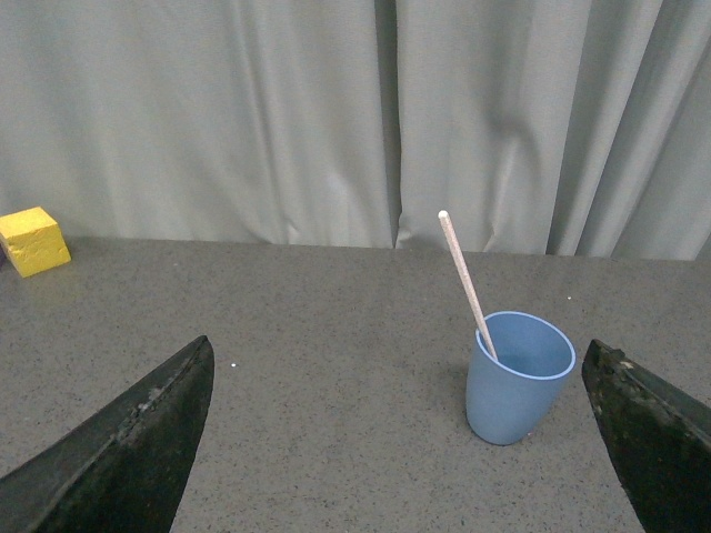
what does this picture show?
it shows a gripper's view of a grey surface with a blue cup holding a thin stick, a yellow block off to the left and a pale curtain behind.

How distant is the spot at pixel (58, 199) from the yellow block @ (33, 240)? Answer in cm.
9.1

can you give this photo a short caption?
a blue cup with a thin stick leaning in it on a speckled grey surface.

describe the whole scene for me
a blue cup stands on a speckled grey surface with a pale, thin stick poking out of it. a yellow block sits at the far left, and a light grey curtain hangs across the back. two dark, textured gripper fingers reach in from the bottom corners.

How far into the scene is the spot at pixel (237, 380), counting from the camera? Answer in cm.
44.5

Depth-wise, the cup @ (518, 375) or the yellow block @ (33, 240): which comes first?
cup

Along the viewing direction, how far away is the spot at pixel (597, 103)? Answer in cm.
57.8

